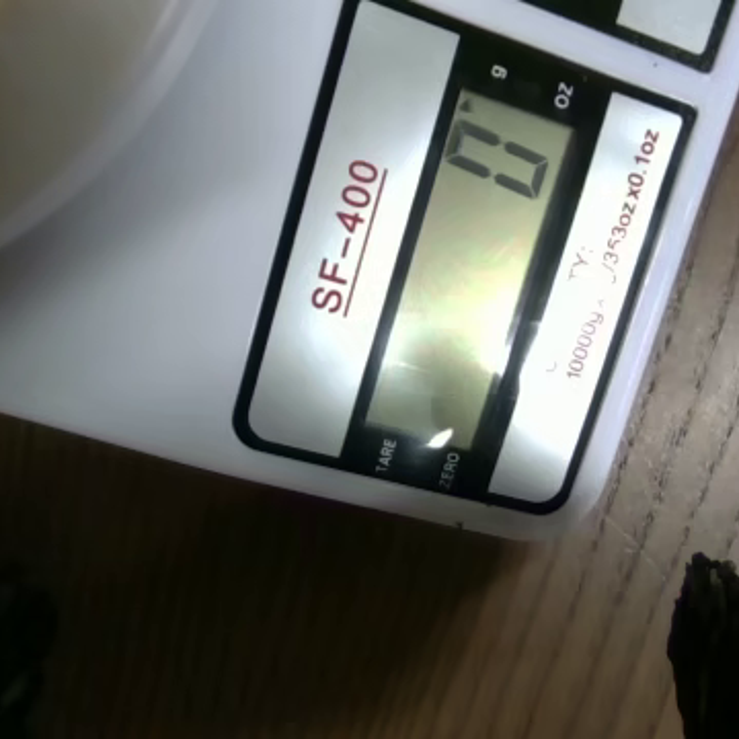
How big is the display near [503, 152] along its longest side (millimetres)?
It comes to about 52 millimetres.
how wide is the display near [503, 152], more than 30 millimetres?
No.
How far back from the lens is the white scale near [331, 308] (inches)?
3.9 inches, roughly.
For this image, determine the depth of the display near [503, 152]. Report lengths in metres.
Depth: 0.100 metres.
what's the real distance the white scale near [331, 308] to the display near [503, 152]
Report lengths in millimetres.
approx 35 millimetres
